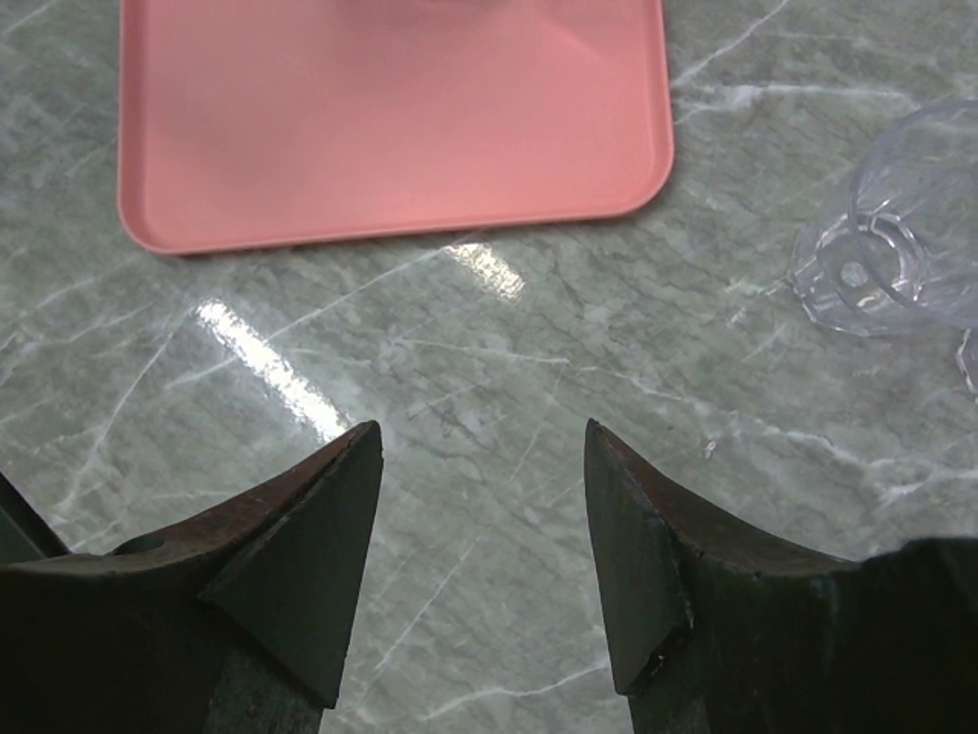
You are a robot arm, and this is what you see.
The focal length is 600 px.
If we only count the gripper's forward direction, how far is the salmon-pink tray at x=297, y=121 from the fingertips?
approx. 24.2 centimetres

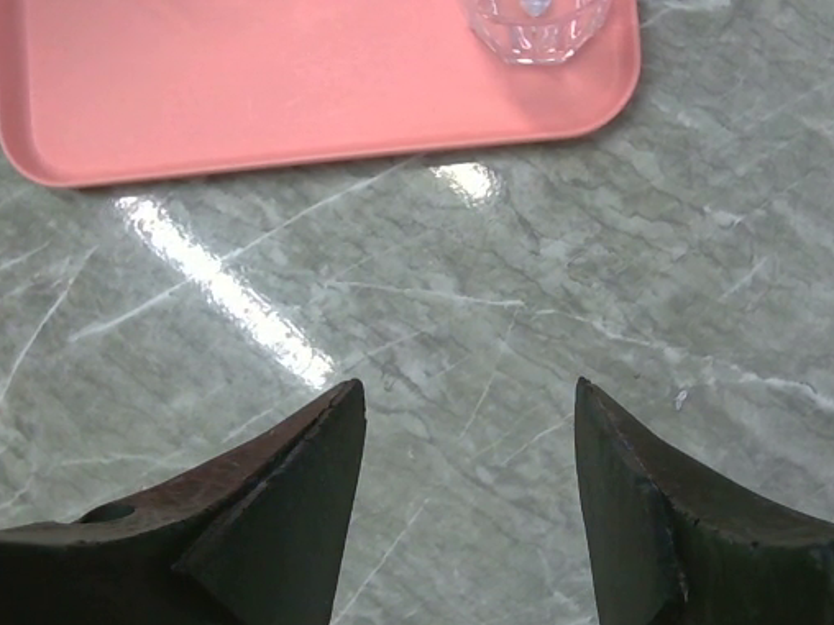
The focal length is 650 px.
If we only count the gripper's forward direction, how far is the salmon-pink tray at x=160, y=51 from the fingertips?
approx. 21.9 centimetres

